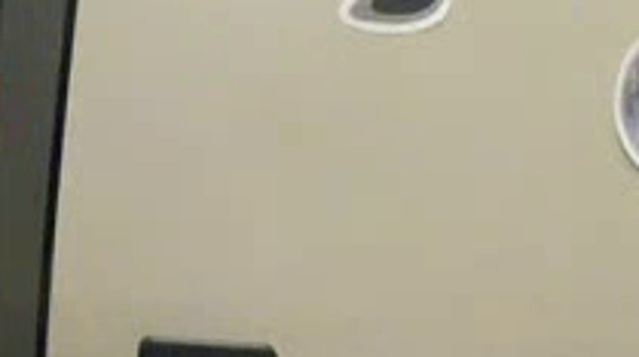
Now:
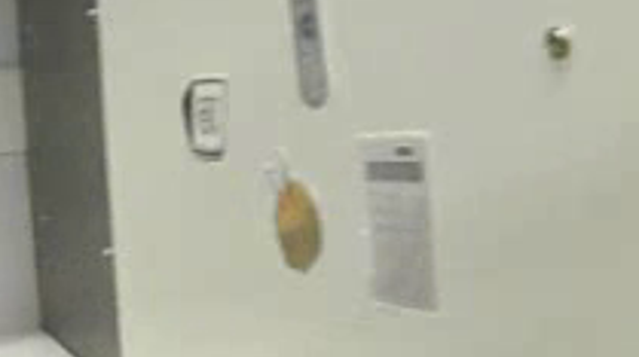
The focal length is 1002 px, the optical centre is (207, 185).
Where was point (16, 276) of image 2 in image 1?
out of view
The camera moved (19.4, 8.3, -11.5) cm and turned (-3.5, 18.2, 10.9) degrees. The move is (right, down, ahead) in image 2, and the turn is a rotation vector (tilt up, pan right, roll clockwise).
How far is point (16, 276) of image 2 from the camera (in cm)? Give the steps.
Same point in image 1: out of view, so can't triangulate
Estimated depth ≈ 78.3 cm
